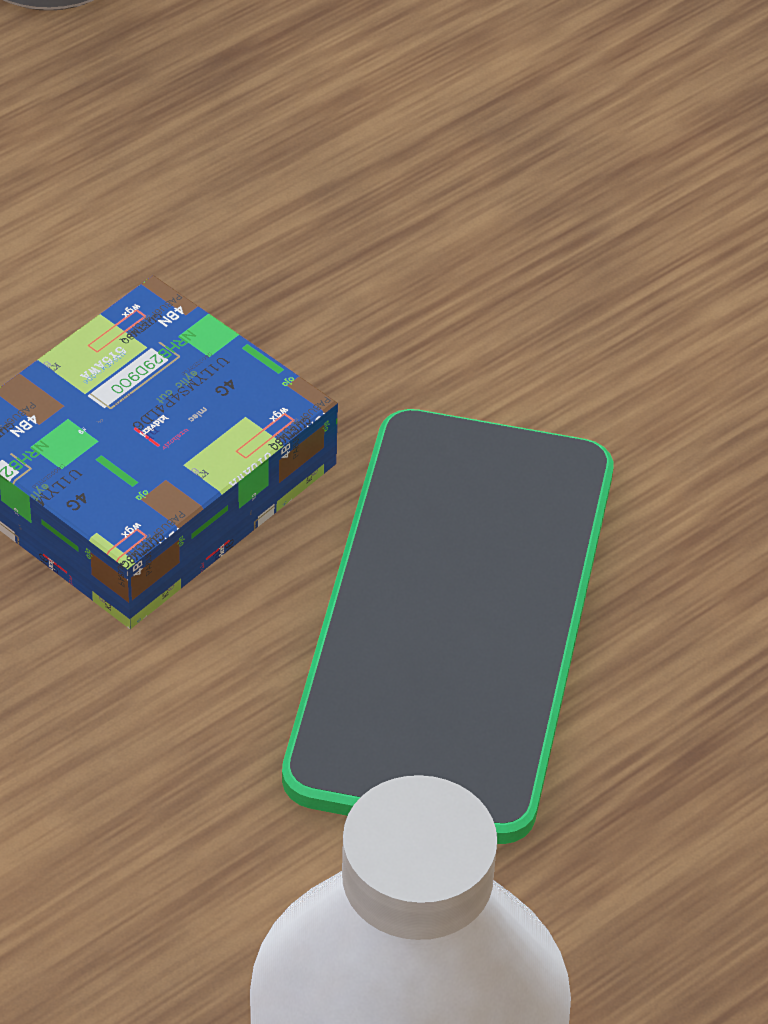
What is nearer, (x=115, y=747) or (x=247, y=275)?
(x=115, y=747)

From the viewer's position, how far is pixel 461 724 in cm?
88.7

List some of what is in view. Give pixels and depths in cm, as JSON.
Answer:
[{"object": "phone", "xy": [452, 616], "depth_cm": 91.1}]

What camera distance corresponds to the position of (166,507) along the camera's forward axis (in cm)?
90.8

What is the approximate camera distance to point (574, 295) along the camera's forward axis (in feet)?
3.29

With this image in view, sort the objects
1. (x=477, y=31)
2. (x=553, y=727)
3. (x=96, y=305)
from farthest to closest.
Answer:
(x=477, y=31), (x=96, y=305), (x=553, y=727)

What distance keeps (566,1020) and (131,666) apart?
0.25m

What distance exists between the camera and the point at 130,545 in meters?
0.90

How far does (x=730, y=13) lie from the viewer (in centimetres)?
108.9

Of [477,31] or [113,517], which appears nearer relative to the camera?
[113,517]

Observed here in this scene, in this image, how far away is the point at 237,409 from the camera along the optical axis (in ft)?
3.06

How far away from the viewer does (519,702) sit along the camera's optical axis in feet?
2.93

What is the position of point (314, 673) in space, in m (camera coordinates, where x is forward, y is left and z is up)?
(0.897, 0.019, -0.044)

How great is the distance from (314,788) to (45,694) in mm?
82

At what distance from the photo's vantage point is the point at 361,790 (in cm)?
87.2

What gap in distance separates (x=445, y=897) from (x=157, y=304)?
35.4cm

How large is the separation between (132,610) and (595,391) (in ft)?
0.53

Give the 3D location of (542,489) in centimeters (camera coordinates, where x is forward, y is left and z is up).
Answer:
(94.2, -4.5, 0.6)
